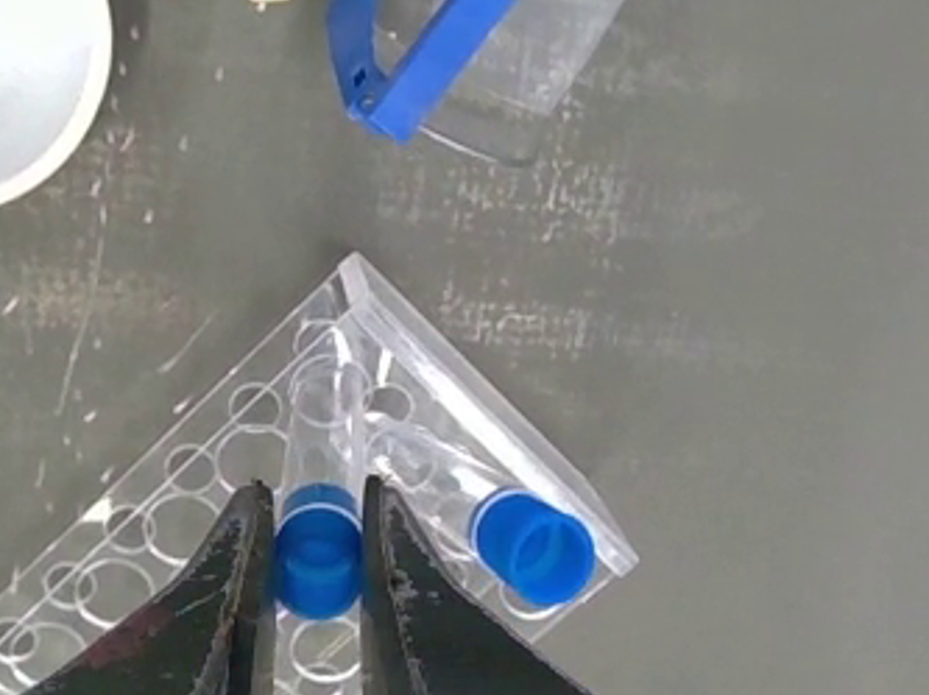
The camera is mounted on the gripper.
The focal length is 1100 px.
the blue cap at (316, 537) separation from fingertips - 1.0 cm
